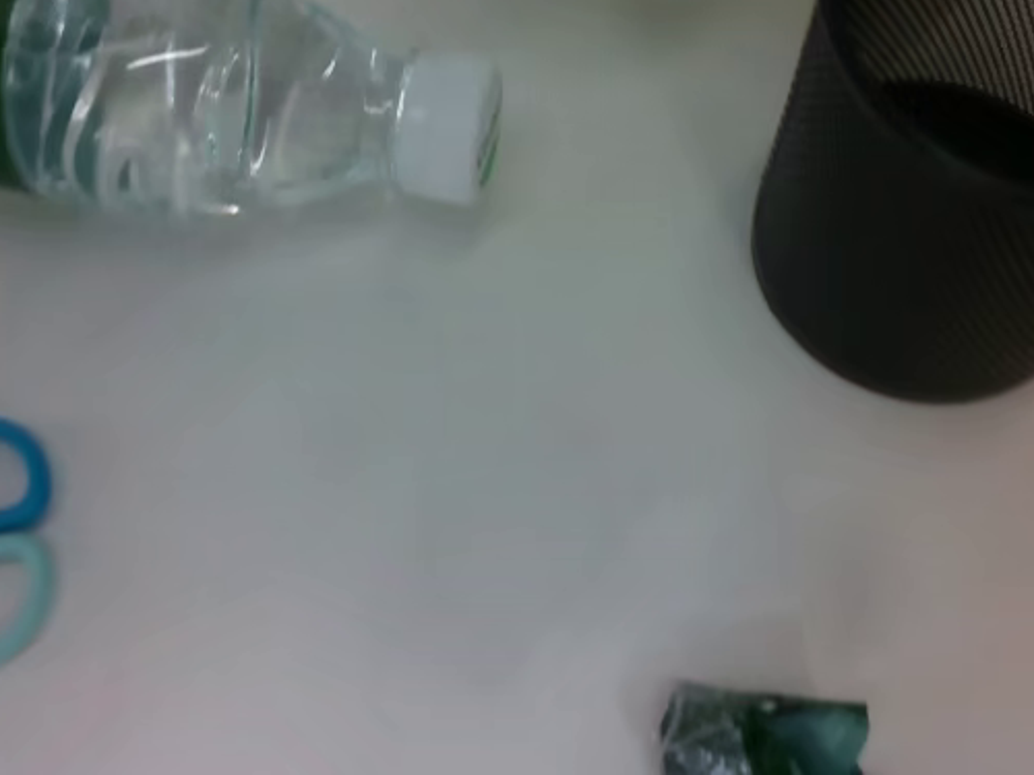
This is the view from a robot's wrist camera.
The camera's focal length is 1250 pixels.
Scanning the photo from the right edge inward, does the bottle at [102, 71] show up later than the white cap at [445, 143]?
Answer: yes
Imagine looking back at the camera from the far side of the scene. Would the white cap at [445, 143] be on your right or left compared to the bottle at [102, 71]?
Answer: left
